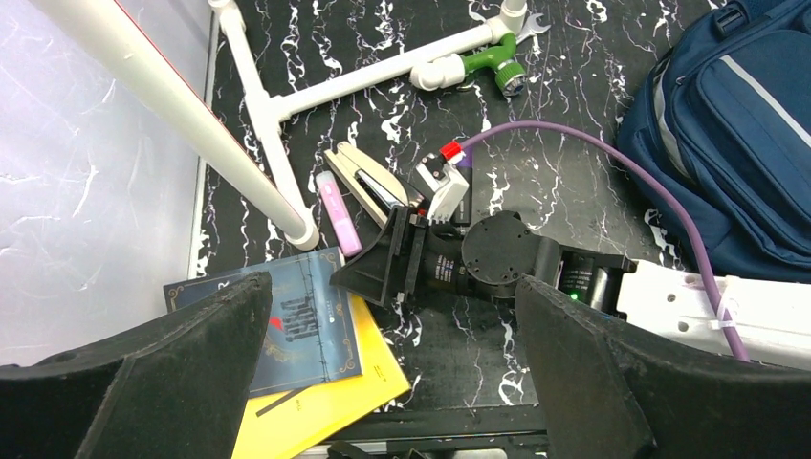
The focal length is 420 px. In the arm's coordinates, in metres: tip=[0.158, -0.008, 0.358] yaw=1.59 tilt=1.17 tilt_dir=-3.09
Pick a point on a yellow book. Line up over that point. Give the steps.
Yellow book: pixel (291, 418)
Going straight down, the gripper lands at: (413, 334)
Error right in the image ~ -0.135 m
Error up in the image ~ -0.091 m
Image right, in the arm's axes = (cos(yaw), sin(yaw)) = (cos(1.59), sin(1.59)) = (-0.019, 1.000)
Image up, in the arm's axes = (-sin(yaw), cos(yaw)) = (-1.000, -0.019)
Move = error right * image right + error up * image up = -0.135 * (-0.019, 1.000) + (-0.091) * (-1.000, -0.019) = (0.094, -0.133) m
Target = tip + move = (0.158, -0.008) + (0.094, -0.133) = (0.252, -0.141) m
Length of the move = sqrt(0.094**2 + (-0.133)**2) = 0.163 m
Lined up already (within 0.02 m)? 0.163 >= 0.02, so no
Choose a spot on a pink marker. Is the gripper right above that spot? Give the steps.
Pink marker: pixel (325, 179)
Going straight down, the gripper lands at: (413, 334)
Error right in the image ~ -0.111 m
Error up in the image ~ 0.192 m
Image right, in the arm's axes = (cos(yaw), sin(yaw)) = (cos(1.59), sin(1.59)) = (-0.019, 1.000)
Image up, in the arm's axes = (-sin(yaw), cos(yaw)) = (-1.000, -0.019)
Move = error right * image right + error up * image up = -0.111 * (-0.019, 1.000) + 0.192 * (-1.000, -0.019) = (-0.190, -0.115) m
Target = tip + move = (0.158, -0.008) + (-0.190, -0.115) = (-0.032, -0.123) m
Length of the move = sqrt((-0.190)**2 + (-0.115)**2) = 0.222 m
Lined up (within 0.02 m)? 0.222 >= 0.02, so no
